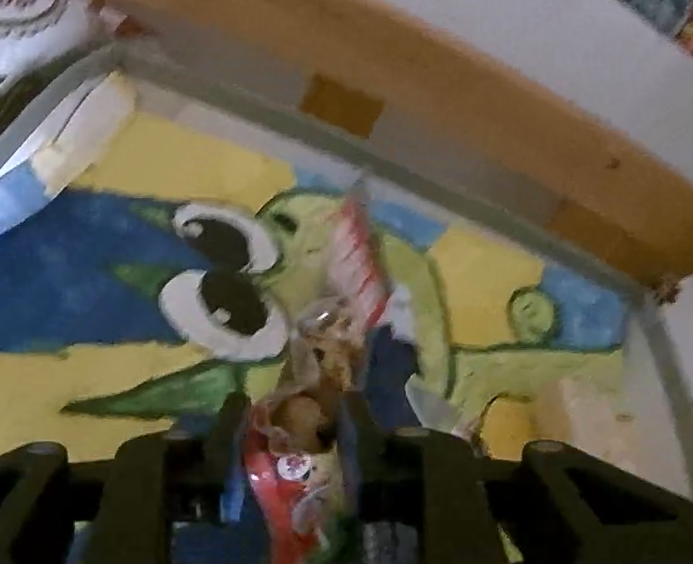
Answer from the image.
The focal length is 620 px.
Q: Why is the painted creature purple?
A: It isn't purple; it's green.
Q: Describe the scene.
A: A tilted, slightly blurry view looks down on a surface painted with a green cartoon creature on blue and yellow, surrounded by a grey rim. A partly clear, red-marked packet lies near the dark gripper fingers at the bottom, and other items sit near the edges. A wooden strip runs along the top.
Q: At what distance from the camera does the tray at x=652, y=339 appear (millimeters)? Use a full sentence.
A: Seen from the camera, the tray at x=652, y=339 lies at a depth of 342 millimetres.
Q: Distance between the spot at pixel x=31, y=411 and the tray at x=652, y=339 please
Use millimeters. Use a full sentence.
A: The actual distance between the spot at pixel x=31, y=411 and the tray at x=652, y=339 is close to 331 millimetres.
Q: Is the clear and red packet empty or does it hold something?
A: It holds something brownish.
